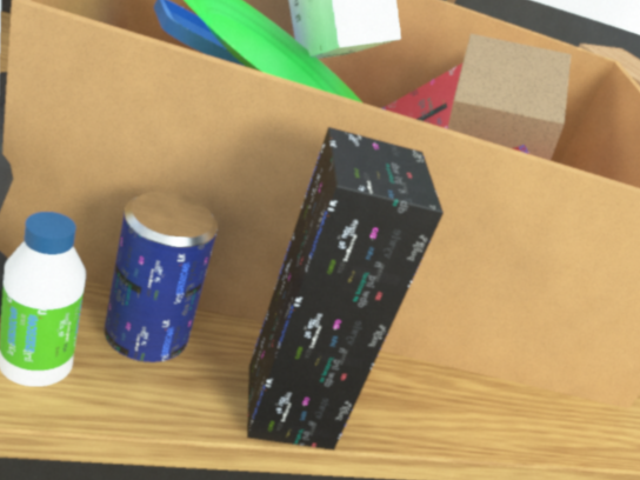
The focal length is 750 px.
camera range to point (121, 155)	58.0 cm.
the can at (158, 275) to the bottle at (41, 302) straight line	7.9 cm.
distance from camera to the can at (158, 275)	53.5 cm.
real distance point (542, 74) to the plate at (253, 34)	28.2 cm.
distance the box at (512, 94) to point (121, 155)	34.6 cm.
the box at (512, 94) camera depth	67.9 cm.
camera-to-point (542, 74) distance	70.0 cm.
